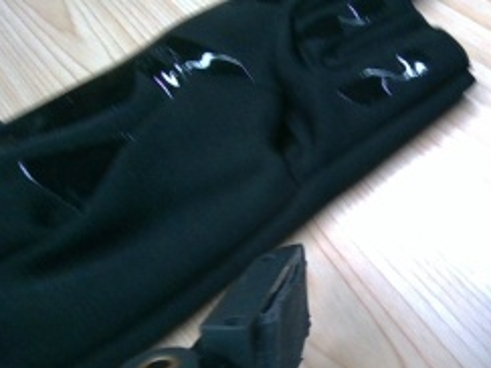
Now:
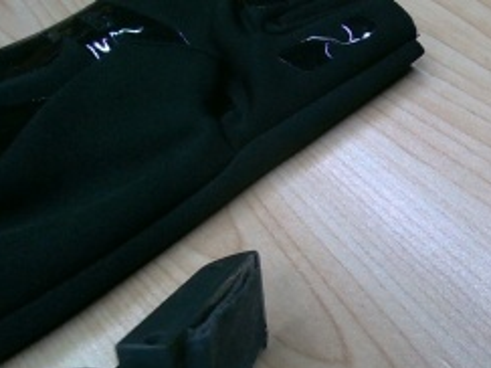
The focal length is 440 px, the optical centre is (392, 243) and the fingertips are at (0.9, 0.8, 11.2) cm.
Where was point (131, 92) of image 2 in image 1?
[203, 129]
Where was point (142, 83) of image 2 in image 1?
[212, 121]
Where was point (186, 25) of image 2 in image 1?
[249, 59]
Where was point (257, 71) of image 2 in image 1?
[318, 107]
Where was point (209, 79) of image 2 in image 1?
[273, 115]
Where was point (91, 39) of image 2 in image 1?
[162, 75]
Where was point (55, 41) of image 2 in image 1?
[130, 77]
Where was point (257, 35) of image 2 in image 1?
[317, 69]
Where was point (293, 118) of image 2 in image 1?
[351, 150]
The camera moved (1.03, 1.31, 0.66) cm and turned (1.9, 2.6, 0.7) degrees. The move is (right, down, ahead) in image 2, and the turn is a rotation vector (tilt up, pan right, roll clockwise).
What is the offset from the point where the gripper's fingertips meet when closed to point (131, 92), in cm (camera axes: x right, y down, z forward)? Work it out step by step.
In image 1: (203, 129)
Lens distortion: small
Corrected for the turn = (203, 129) rotated by (-1.9, -2.6, -0.7) degrees = (179, 145)
Parallax in y = 145 - 92 = 53 px
Pixels from centre = 145 - 243 = -98 px
Depth = (focal length · move down - pixels from centre · move ahead) / parallax = (440 · 1.31 - (-98) · 0.66) / 53 = (576.4 - (-64.68)) / 53 = 641.08 / 53 = 12.1 cm
Right of the camera = (x - centre x) · depth / focal length = (131 - 392) · 12.1 / 440 = -7.2 cm
Down from the camera = (y - centre y) · depth / focal length = (92 - 243) · 12.1 / 440 = -4.2 cm
From the fingertips = (right, down, depth) - fingertips = (-7.2, -4.2, 12.1) - (0.9, 0.8, 11.2) = (-8.1, -5.0, 0.9) cm
Is that point where the fingertips would close? no
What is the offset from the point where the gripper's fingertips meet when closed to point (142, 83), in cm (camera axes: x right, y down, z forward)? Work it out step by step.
In image 1: (212, 121)
Lens distortion: small
Corrected for the turn = (212, 121) rotated by (-1.9, -2.6, -0.7) degrees = (188, 137)
Parallax in y = 137 - 83 = 54 px
Pixels from centre = 137 - 243 = -106 px
Depth = (focal length · move down - pixels from centre · move ahead) / parallax = (440 · 1.31 - (-106) · 0.66) / 54 = (576.4 - (-69.96)) / 54 = 646.36 / 54 = 12.0 cm
Right of the camera = (x - centre x) · depth / focal length = (142 - 392) · 12.0 / 440 = -6.8 cm
Down from the camera = (y - centre y) · depth / focal length = (83 - 243) · 12.0 / 440 = -4.4 cm
From the fingertips = (right, down, depth) - fingertips = (-6.8, -4.4, 12.0) - (0.9, 0.8, 11.2) = (-7.7, -5.2, 0.8) cm
Is that point where the fingertips would close? no
